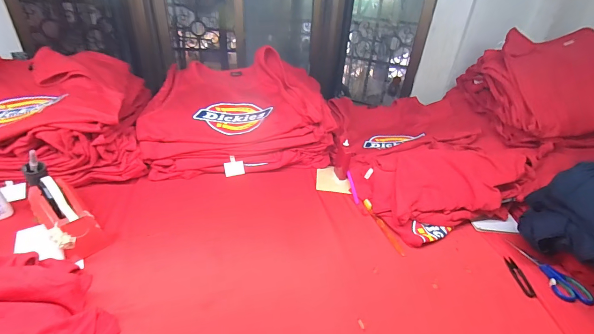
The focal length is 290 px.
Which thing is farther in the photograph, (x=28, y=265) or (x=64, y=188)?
(x=64, y=188)

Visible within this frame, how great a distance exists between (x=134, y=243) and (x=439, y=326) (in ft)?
2.083

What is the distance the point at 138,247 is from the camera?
62.9 centimetres

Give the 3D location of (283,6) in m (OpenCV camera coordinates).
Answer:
(-0.067, -0.812, 1.480)

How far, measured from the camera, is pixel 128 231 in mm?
660

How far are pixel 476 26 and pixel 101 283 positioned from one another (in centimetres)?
143.0

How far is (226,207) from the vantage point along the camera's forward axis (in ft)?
2.515

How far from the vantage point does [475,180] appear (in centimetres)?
75.0

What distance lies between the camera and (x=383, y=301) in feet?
1.862

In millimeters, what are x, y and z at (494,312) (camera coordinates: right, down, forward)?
(381, 281, 566)

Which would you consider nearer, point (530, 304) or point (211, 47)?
point (530, 304)

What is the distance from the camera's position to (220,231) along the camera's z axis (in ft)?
2.282

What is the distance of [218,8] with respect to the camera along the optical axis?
1.470 m

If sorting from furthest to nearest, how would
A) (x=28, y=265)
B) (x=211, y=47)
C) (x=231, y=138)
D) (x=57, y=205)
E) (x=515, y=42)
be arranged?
(x=211, y=47), (x=515, y=42), (x=231, y=138), (x=57, y=205), (x=28, y=265)

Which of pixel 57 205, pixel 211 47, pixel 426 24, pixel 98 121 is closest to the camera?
pixel 57 205

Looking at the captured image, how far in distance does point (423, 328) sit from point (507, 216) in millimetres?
430

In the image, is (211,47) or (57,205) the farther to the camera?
(211,47)

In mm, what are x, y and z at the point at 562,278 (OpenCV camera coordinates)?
(568, 238, 628)

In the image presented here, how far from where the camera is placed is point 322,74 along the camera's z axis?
1554 millimetres

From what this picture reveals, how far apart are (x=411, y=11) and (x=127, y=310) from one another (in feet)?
5.253

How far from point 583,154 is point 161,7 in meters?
1.697

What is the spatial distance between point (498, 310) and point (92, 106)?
3.360ft

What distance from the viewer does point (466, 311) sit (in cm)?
56.6
